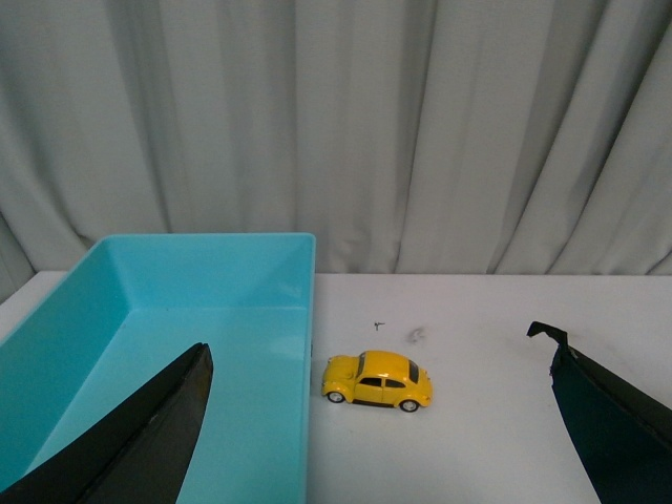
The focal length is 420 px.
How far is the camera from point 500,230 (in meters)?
0.549

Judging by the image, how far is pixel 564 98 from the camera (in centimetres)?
45.7

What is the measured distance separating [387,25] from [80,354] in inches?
17.43

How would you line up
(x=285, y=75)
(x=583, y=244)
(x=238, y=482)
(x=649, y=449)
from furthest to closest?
(x=583, y=244) → (x=285, y=75) → (x=238, y=482) → (x=649, y=449)

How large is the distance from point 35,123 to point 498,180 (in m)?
0.530

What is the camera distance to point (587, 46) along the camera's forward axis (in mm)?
428

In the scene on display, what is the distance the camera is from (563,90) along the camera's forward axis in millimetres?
452

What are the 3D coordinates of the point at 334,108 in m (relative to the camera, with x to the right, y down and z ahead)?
(-0.001, -0.159, 0.445)

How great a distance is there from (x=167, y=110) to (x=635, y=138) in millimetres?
522

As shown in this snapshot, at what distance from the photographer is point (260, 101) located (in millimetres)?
447

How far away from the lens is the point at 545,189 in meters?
0.510

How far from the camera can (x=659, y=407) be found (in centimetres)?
7.7

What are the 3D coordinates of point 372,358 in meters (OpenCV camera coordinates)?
(0.035, 0.096, 0.399)

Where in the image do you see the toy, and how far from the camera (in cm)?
(378,381), 38.9 cm

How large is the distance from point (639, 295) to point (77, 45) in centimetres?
73.6

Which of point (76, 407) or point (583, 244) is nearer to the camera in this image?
point (76, 407)

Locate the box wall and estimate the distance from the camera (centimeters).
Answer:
[307,348], 33.5 centimeters

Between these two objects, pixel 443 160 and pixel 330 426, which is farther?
pixel 443 160

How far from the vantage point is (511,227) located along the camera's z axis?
0.553 m
